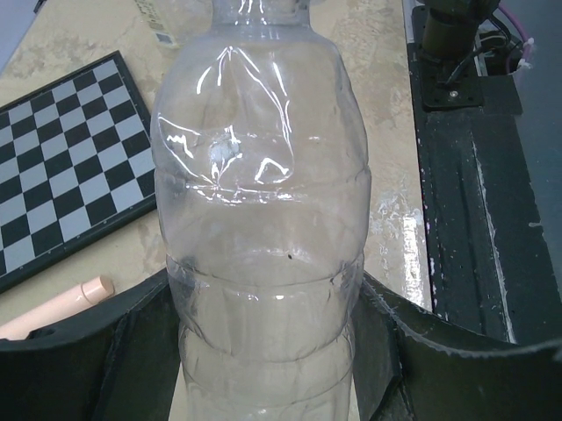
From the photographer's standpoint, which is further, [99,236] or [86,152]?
[86,152]

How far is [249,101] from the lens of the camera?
0.261 ft

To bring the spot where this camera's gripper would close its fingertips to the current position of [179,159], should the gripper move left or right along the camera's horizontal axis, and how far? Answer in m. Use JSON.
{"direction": "left", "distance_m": 0.017}

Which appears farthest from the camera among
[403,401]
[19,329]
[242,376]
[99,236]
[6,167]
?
[6,167]

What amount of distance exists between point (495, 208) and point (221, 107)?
1.199 ft

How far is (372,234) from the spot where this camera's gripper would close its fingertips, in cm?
24.7

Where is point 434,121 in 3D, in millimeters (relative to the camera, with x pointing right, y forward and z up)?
(183, 422, 114)

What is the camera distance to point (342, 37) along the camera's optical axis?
521 millimetres

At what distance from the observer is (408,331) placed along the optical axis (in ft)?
0.249

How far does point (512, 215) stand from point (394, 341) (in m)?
0.346

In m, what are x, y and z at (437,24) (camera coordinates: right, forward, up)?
(0.184, 0.413, 0.230)

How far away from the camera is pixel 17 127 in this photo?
1.663 feet

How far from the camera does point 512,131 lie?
1.298 ft

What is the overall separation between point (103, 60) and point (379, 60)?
43.5 centimetres

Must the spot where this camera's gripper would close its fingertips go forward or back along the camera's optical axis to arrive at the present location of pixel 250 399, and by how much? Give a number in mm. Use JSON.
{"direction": "back", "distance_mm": 49}

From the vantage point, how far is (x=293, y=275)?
83mm

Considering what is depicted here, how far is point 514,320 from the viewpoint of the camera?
31.0 cm

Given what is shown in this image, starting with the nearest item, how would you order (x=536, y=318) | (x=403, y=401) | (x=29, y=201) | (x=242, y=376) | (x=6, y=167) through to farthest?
(x=403, y=401)
(x=242, y=376)
(x=536, y=318)
(x=29, y=201)
(x=6, y=167)

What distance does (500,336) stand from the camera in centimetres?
30.6

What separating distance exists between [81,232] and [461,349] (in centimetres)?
44.4

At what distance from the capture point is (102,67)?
54.1cm

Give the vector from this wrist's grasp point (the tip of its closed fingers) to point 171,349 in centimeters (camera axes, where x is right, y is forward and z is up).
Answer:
(-3.1, -3.1, -2.3)

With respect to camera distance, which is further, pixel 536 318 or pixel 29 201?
pixel 29 201

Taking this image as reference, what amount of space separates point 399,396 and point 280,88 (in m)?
0.075

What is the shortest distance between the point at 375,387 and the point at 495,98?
0.444 metres

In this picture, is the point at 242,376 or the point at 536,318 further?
the point at 536,318

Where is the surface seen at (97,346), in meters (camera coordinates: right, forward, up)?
(-0.040, 0.071, -0.028)
